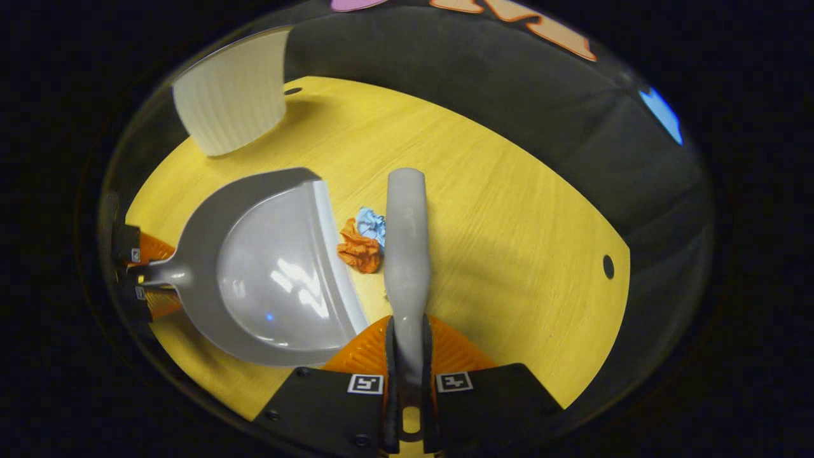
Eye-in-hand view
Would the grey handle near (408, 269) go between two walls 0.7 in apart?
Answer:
No
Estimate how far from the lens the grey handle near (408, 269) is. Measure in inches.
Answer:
4.9 in or so.
